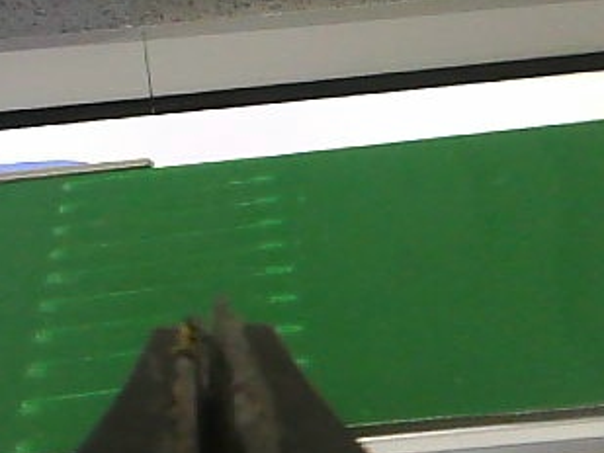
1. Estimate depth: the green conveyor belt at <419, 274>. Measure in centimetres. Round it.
Close to 31 cm.
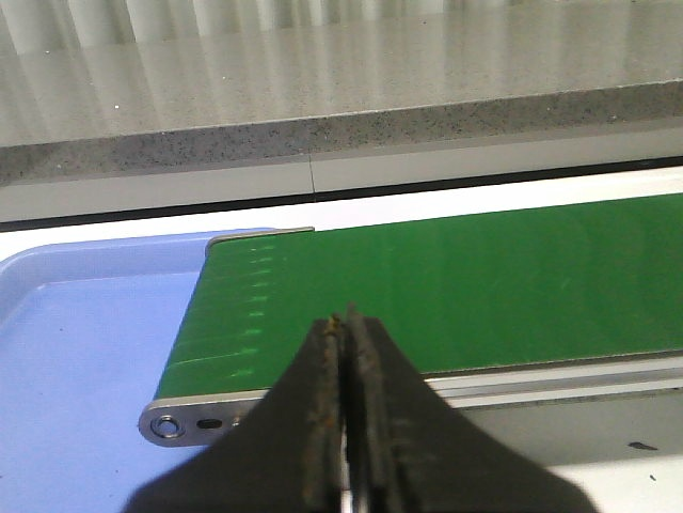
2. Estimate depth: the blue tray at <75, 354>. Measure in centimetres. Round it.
Close to 39 cm.
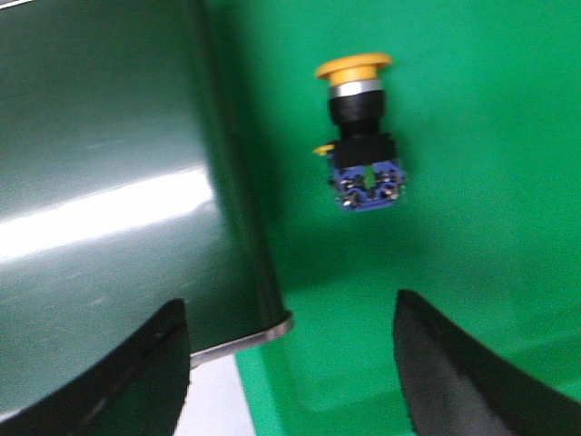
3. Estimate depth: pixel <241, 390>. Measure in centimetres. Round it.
Close to 25 cm.
